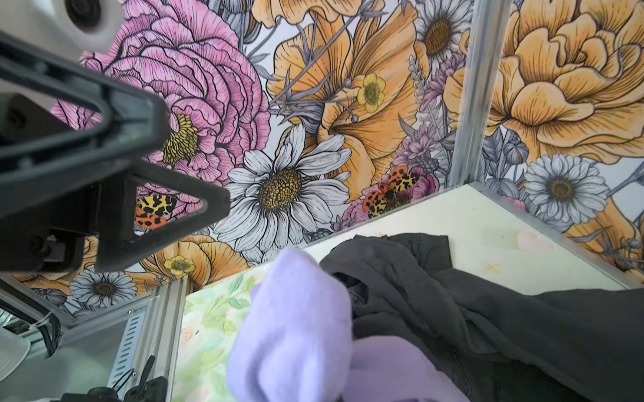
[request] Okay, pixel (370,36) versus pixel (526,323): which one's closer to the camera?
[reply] pixel (526,323)
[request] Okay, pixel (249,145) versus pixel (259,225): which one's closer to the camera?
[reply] pixel (249,145)
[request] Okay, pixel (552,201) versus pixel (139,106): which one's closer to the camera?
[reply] pixel (139,106)
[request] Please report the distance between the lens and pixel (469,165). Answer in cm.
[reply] around 64.4 cm
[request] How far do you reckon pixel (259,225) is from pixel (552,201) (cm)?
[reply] around 58.2 cm
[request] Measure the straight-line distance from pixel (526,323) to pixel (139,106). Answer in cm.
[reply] around 36.7 cm
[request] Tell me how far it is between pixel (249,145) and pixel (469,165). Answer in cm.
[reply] around 52.7 cm
